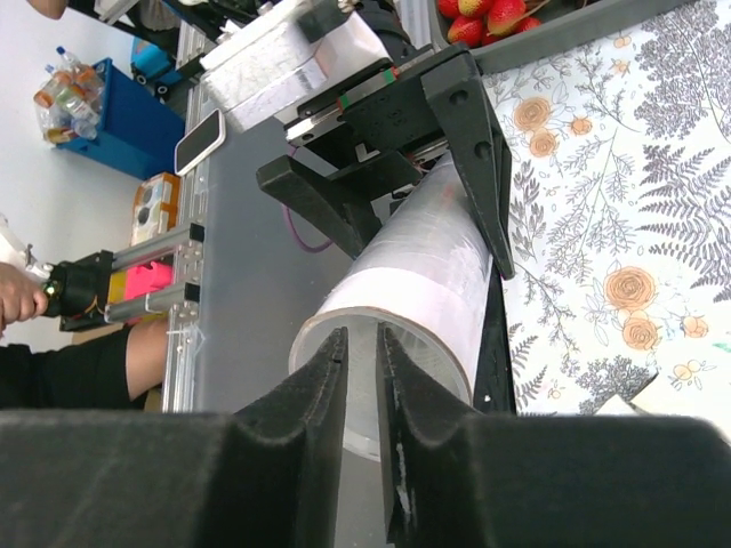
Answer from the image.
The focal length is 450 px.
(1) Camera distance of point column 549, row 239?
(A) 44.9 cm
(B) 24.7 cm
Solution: A
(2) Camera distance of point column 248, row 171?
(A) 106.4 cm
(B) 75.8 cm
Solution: B
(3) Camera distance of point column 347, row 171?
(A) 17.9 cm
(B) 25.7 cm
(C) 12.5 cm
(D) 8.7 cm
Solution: B
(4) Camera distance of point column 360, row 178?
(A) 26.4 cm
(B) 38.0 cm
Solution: A
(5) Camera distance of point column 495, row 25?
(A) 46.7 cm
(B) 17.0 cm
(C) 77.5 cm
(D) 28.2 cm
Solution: A
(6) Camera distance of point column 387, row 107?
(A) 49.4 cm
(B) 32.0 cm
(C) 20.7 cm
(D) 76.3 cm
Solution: C
